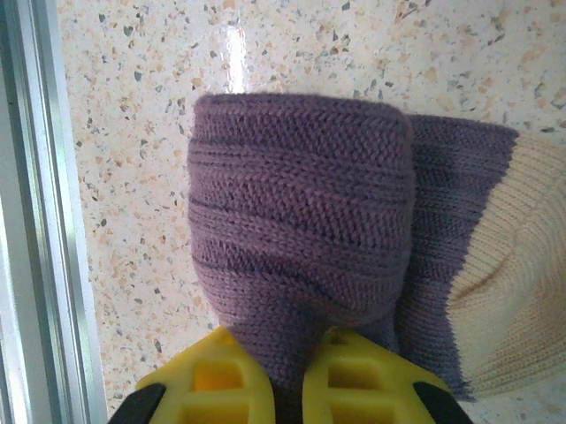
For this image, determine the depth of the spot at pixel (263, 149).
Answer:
about 3 in
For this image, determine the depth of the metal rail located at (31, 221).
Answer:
about 6 in
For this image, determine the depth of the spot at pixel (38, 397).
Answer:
about 6 in
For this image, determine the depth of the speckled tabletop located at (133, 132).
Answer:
about 5 in
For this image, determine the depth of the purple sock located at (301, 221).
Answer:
about 3 in
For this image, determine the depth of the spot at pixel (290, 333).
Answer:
about 3 in
